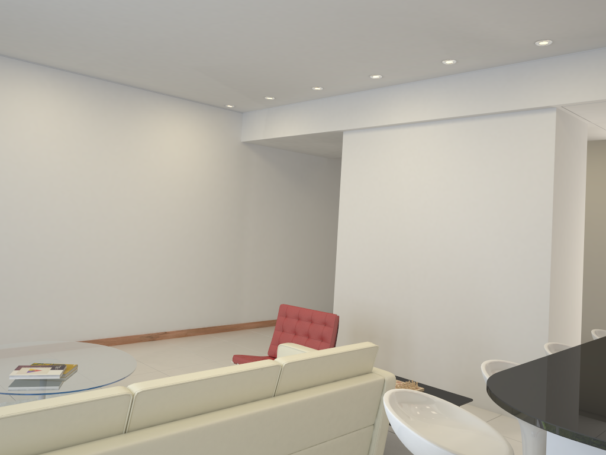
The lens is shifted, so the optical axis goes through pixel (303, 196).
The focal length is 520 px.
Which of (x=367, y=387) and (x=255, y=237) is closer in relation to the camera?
(x=367, y=387)

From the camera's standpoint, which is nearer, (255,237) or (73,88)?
(73,88)

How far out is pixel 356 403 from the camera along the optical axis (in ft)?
9.65

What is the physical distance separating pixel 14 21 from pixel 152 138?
243 centimetres

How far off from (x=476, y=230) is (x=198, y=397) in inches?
139

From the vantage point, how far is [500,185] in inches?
193

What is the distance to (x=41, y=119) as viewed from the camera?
228 inches

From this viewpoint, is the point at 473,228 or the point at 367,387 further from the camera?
the point at 473,228

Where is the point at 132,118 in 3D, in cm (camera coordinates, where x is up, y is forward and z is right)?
(97, 654, -212)

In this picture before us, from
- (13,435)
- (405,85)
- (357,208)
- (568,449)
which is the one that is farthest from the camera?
(357,208)

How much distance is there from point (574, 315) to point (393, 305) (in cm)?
174

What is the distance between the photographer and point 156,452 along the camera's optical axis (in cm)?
207

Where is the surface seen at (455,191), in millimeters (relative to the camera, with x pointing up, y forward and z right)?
(49, 5240, 1524)

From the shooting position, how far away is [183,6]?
3972mm

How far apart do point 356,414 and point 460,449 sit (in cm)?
130

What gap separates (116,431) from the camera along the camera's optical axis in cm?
205

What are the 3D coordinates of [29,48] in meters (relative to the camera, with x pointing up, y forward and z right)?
(1.48, 5.25, -2.74)

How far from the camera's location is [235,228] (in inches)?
301

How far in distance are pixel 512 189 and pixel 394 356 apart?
2164mm

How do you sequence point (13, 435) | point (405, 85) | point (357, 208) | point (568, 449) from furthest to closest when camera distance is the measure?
point (357, 208) > point (405, 85) > point (13, 435) > point (568, 449)

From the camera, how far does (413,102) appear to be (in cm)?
558

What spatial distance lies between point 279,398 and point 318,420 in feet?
1.01

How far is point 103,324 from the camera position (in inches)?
248
